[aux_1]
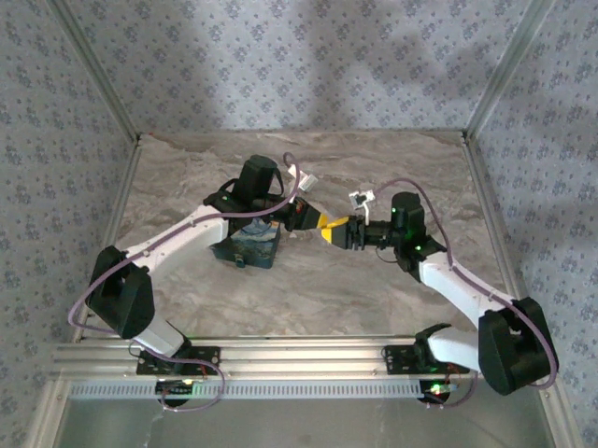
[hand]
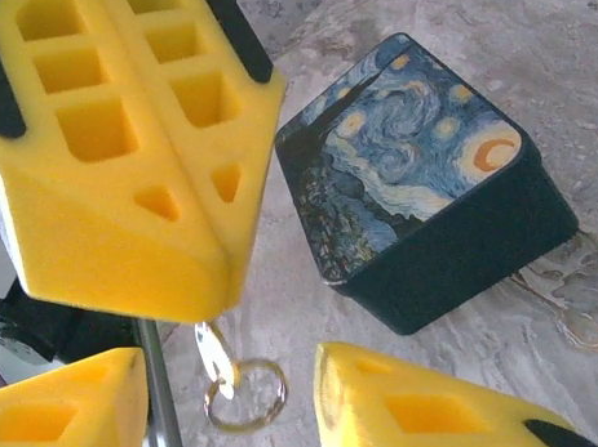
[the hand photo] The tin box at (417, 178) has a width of 0.128 m.
